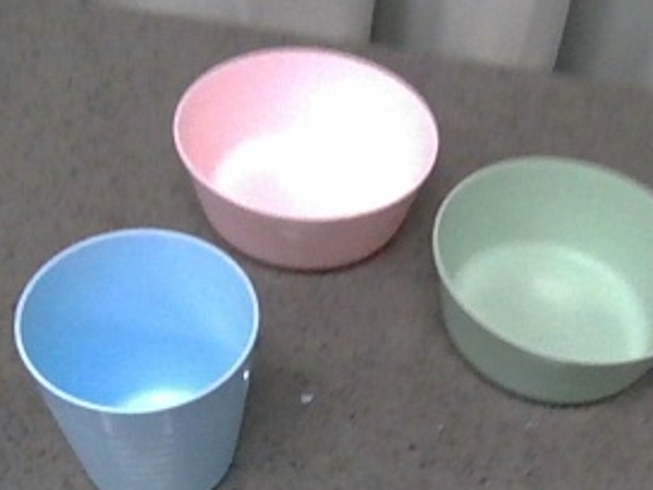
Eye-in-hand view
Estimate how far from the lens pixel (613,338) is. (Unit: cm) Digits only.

42.4

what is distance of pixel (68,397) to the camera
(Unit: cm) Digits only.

29.0

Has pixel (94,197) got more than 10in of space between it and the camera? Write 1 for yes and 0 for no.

1

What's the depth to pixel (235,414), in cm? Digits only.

32.9

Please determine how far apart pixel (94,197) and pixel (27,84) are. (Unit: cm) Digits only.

9.7

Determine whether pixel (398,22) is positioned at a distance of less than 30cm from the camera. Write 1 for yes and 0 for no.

0

